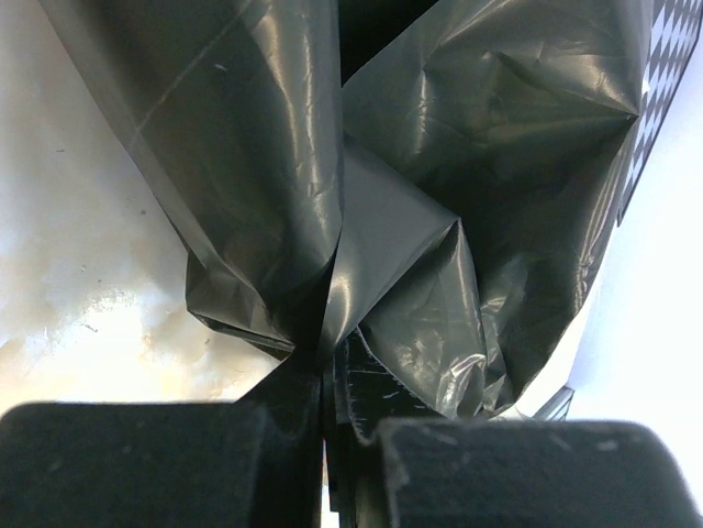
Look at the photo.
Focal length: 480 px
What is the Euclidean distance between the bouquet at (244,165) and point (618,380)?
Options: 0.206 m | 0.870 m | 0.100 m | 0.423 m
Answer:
0.870 m
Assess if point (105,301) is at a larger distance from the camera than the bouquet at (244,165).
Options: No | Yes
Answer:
Yes
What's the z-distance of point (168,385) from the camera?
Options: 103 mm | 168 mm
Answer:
168 mm
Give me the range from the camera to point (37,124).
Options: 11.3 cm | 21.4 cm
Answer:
11.3 cm
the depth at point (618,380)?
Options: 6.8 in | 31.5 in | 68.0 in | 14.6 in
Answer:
31.5 in
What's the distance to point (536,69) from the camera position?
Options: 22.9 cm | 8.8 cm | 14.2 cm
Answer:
14.2 cm
